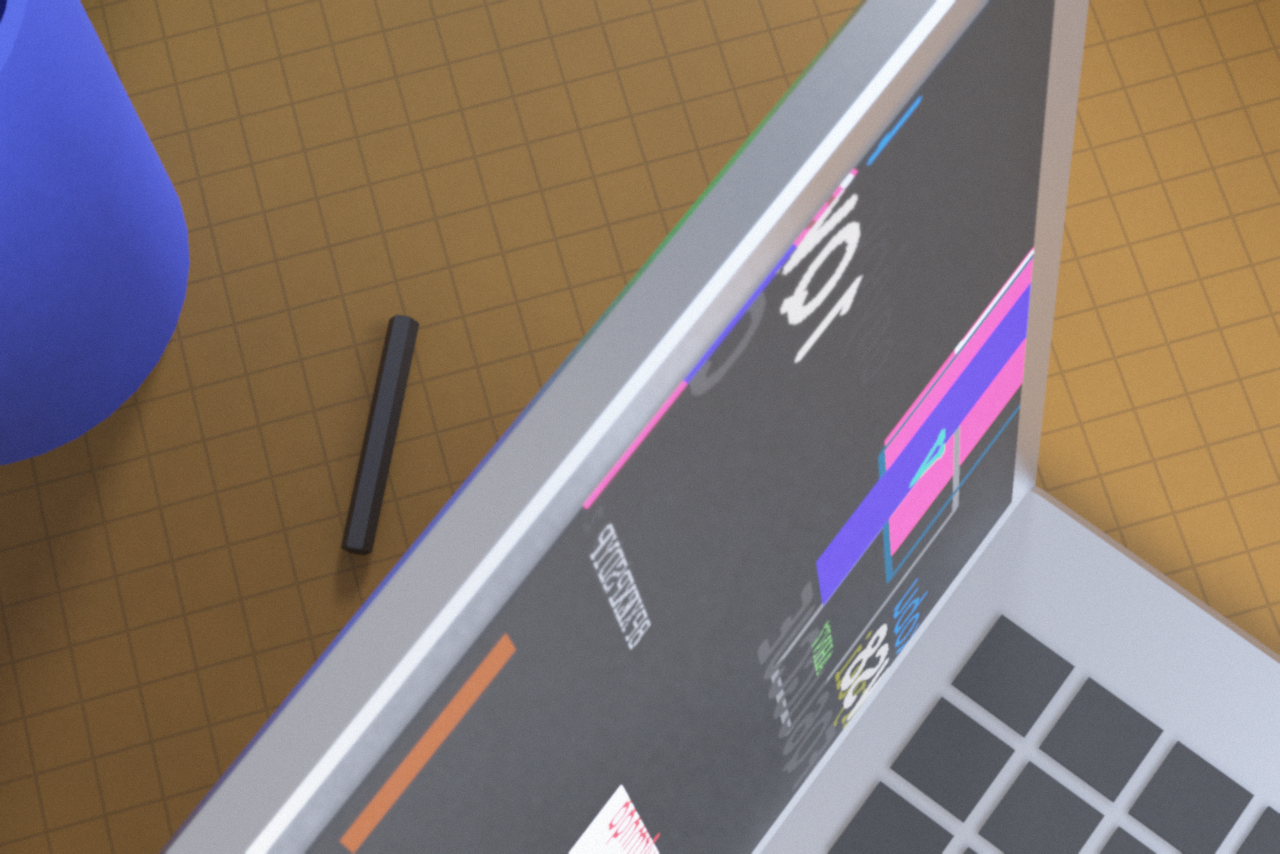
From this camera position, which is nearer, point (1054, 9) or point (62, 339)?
point (1054, 9)

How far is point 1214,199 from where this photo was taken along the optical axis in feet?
1.411

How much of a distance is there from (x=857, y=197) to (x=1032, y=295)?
97 mm

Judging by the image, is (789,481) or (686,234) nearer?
(686,234)

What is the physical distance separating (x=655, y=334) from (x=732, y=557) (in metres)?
0.060

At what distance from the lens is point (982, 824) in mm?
380

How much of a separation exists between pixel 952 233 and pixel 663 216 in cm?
17.0

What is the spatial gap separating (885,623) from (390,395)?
0.366 ft

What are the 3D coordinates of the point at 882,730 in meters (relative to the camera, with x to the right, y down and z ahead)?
(0.043, 0.054, 0.385)

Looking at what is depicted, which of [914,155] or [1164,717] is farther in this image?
[1164,717]

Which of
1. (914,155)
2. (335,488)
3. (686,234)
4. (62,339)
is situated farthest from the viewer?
(335,488)

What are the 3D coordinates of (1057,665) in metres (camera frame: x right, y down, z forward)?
(0.075, 0.043, 0.388)

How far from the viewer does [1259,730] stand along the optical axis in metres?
0.385

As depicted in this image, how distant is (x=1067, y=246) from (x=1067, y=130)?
0.147 meters

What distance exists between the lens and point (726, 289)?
21.1cm

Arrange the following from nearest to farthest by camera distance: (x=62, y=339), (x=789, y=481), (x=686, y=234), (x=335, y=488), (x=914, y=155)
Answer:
1. (x=686, y=234)
2. (x=914, y=155)
3. (x=789, y=481)
4. (x=62, y=339)
5. (x=335, y=488)

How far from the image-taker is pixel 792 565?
28.7 cm

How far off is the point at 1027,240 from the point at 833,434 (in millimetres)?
47

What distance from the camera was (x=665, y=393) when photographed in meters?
0.213

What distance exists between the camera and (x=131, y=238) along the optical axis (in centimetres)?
38.5

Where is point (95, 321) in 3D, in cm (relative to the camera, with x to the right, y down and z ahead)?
(-9.8, -1.9, 38.6)

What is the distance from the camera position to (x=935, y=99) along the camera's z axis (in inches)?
9.08

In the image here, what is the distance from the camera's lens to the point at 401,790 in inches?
8.35
